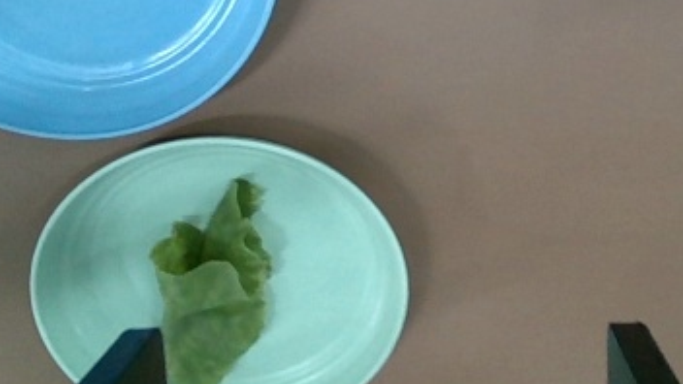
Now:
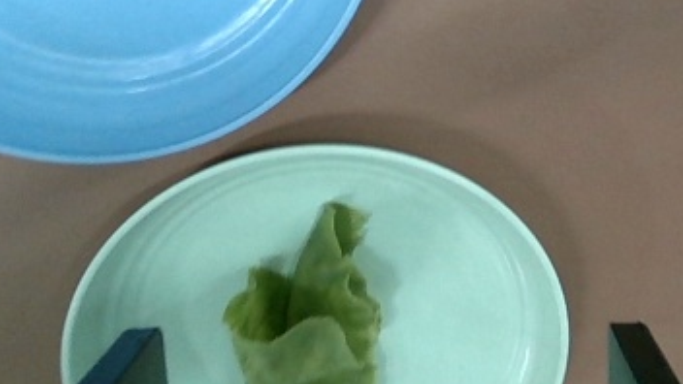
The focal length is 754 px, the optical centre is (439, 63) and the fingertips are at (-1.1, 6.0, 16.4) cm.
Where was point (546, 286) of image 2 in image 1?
[394, 256]
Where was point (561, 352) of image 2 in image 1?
[402, 306]
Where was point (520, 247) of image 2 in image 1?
[377, 226]
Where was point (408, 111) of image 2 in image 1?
[299, 117]
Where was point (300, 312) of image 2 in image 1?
[208, 257]
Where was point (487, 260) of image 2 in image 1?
[354, 232]
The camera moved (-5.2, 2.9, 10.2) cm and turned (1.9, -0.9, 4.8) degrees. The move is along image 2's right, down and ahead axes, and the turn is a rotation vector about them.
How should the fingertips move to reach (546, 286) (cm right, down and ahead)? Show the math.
Same point in image 1: (394, 256)
Lens distortion: small
With the camera's turn undone = (394, 256) rotated by (-1.9, 0.9, -4.8) degrees = (423, 285)
Shift in x = 423 - 546 = -123 px
Pixels from centre = 423 - 439 = -16 px
Depth = (focal length × move right - pixels from centre × move ahead) / shift = (754 × (-5.2) - (-16) × 10.2) / (-123) = (-3920.8 - (-163.2)) / (-123) = -3757.6 / (-123) = 30.5 cm
Right of the camera = (x - centre x) × depth / focal length = (546 - 439) × 30.5 / 754 = 4.3 cm
Down from the camera = (y - centre y) × depth / focal length = (286 - 63) × 30.5 / 754 = 9.0 cm
From the fingertips = (right, down, depth) - fingertips = (4.3, 9.0, 30.5) - (-1.1, 6.0, 16.4) = (5.4, 3.0, 14.1) cm
Between the fingers? no
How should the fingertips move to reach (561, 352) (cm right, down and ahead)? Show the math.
Same point in image 1: (402, 306)
Lens distortion: small
With the camera's turn undone = (402, 306) rotated by (-1.9, 0.9, -4.8) degrees = (435, 336)
Shift in x = 435 - 561 = -126 px
Pixels from centre = 435 - 439 = -4 px
Depth = (focal length × move right - pixels from centre × move ahead) / shift = (754 × (-5.2) - (-4) × 10.2) / (-126) = (-3920.8 - (-40.8)) / (-126) = -3880 / (-126) = 30.8 cm
Right of the camera = (x - centre x) × depth / focal length = (561 - 439) × 30.8 / 754 = 5.0 cm
Down from the camera = (y - centre y) × depth / focal length = (352 - 63) × 30.8 / 754 = 11.8 cm
From the fingertips = (right, down, depth) - fingertips = (5.0, 11.8, 30.8) - (-1.1, 6.0, 16.4) = (6.1, 5.8, 14.4) cm
Between the fingers? no
